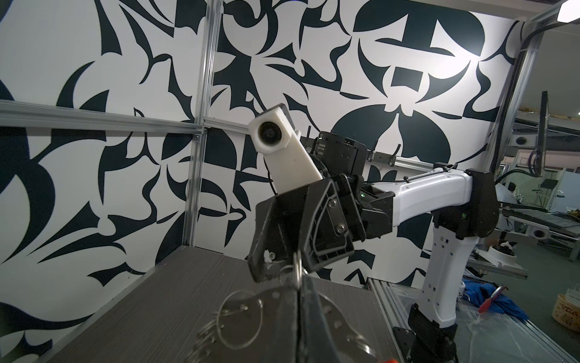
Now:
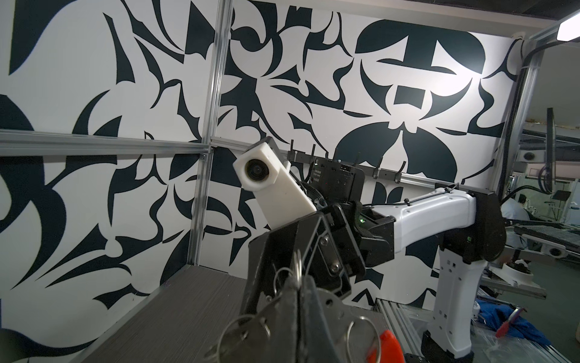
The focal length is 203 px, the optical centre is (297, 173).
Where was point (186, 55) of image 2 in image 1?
[176, 29]
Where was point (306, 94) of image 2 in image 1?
[302, 74]
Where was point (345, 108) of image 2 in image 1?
[342, 89]
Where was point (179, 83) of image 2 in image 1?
[170, 58]
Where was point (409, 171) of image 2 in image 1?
[403, 154]
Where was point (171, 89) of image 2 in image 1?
[161, 64]
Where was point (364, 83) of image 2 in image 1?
[361, 64]
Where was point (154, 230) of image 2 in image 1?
[147, 211]
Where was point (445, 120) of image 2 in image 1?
[441, 103]
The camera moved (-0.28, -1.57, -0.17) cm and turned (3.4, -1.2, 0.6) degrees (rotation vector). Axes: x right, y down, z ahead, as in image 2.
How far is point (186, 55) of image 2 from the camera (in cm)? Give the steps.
Match in image 1: (176, 29)
Lens distortion: small, but non-square pixels can throw off triangulation
Depth ≈ 59.4 cm
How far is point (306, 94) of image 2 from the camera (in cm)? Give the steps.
Match in image 1: (302, 74)
Lens distortion: small, but non-square pixels can throw off triangulation
Depth ≈ 73.3 cm
